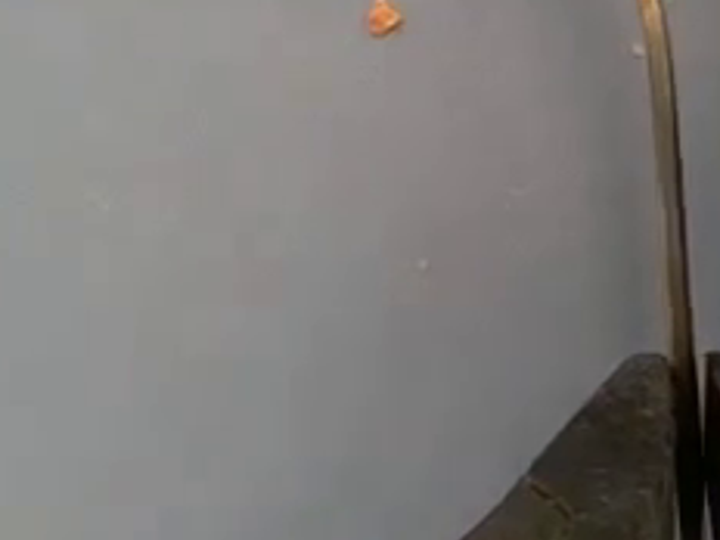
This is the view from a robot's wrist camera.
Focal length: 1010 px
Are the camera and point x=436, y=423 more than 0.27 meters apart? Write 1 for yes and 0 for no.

0

